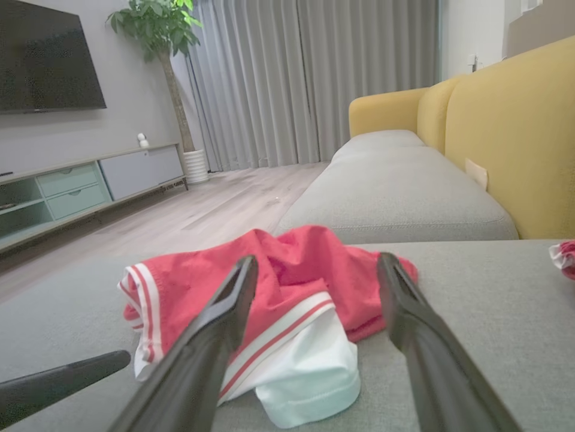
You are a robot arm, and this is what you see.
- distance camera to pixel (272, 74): 379.7 cm
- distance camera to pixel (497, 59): 154.2 cm
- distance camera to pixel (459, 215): 60.3 cm
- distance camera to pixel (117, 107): 299.8 cm
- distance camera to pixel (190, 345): 7.0 cm
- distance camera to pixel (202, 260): 29.9 cm
